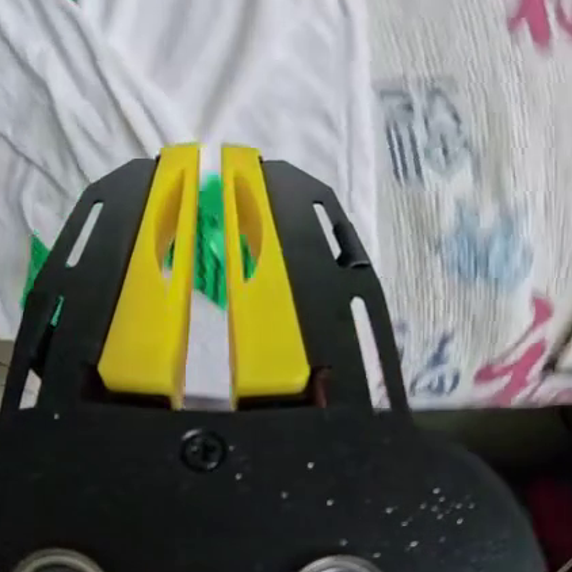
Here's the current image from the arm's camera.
Q1. How far away does the surface at (465, 222) sit from the point where this was shot?
A. 0.294 metres
B. 0.168 metres
C. 0.515 metres
A1. A.

Q2. Determine whether the surface at (450, 312) is located at a distance greater than 0.74 metres from the camera.
A. Yes
B. No
A2. B.

Q3. What is the depth value of the surface at (22, 178)?
A. 0.370 metres
B. 0.701 metres
A3. A.

Q4. what is distance of the surface at (130, 105) to the camera
A. 0.418 metres
B. 0.281 metres
A4. B.

Q5. What's the distance to the surface at (229, 118) from the camera position?
A. 0.723 metres
B. 0.448 metres
C. 0.278 metres
A5. C.

Q6. Please report the distance between the lens and the surface at (508, 186).
A. 0.270 metres
B. 0.124 metres
A6. A.

Q7. What depth would a depth sensor at the camera report for the surface at (492, 220)?
A. 0.165 metres
B. 0.288 metres
C. 0.502 metres
D. 0.095 metres
A7. B.

